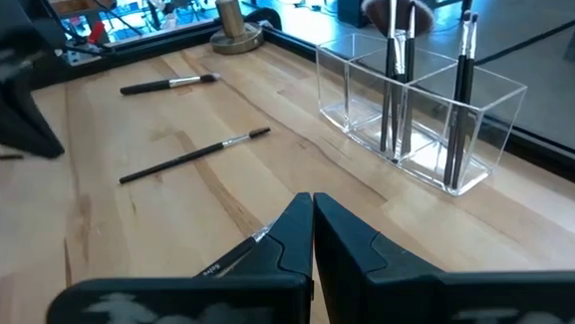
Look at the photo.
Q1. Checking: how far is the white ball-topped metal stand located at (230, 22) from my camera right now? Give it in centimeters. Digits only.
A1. 55.6

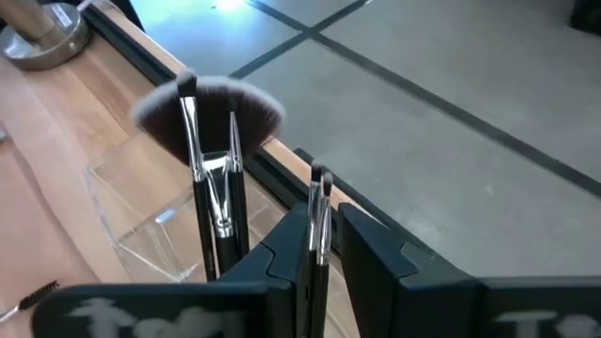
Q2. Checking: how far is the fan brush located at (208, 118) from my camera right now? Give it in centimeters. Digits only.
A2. 14.6

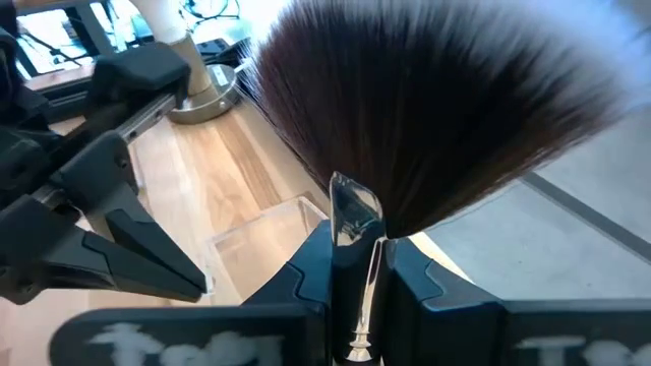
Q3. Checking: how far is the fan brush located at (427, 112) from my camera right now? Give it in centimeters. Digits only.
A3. 6.4

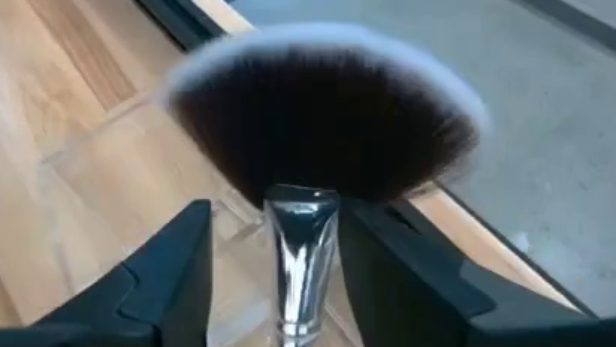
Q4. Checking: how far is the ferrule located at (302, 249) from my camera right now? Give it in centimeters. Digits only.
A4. 11.0

